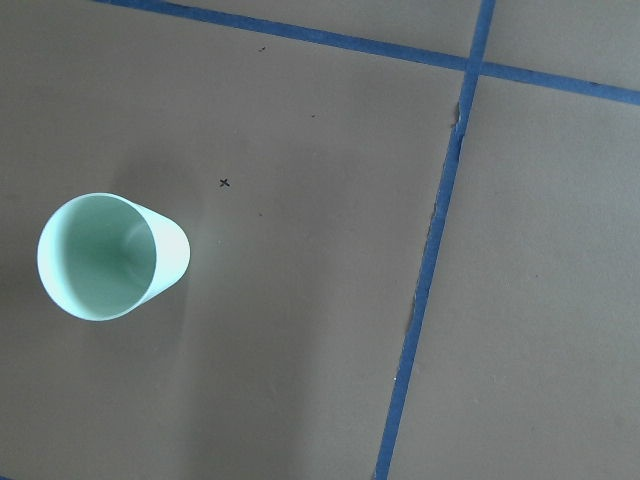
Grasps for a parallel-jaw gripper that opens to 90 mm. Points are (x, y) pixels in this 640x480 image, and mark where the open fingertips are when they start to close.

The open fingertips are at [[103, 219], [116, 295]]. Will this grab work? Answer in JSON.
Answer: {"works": false, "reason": "too_narrow"}

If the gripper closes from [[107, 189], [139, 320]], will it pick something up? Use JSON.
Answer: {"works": true}

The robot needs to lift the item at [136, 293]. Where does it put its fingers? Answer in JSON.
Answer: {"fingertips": [[114, 187], [124, 323]]}

